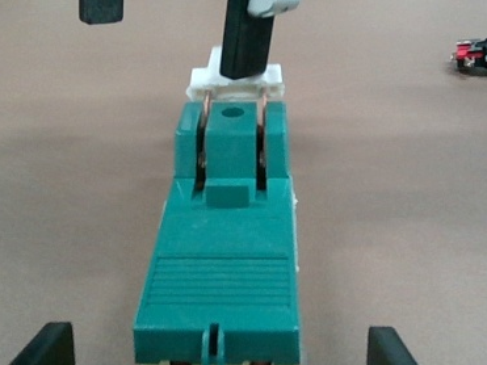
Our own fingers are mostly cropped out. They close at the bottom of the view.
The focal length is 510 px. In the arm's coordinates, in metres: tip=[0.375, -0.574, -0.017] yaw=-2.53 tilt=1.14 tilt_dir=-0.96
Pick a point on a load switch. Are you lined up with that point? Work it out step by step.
Load switch: pixel (217, 263)
Spot straight below the gripper: (221, 355)
Error right in the picture: about 0.000 m
Error up in the picture: about 0.000 m
Picture right, in the arm's axes = (cos(yaw), sin(yaw)) = (cos(-2.53), sin(-2.53)) = (-0.819, -0.574)
Picture up, in the arm's axes = (-sin(yaw), cos(yaw)) = (0.574, -0.819)
Move = error right * picture right + error up * picture up = 0.000 * (-0.819, -0.574) + 0.000 * (0.574, -0.819) = (0.000, 0.000) m
Target = tip + move = (0.375, -0.574) + (0.000, 0.000) = (0.375, -0.574) m
Distance to move = sqrt(0.000^2 + 0.000^2) = 0.000 m
Lined up (within 0.02 m)? 0.000 < 0.02, so yes
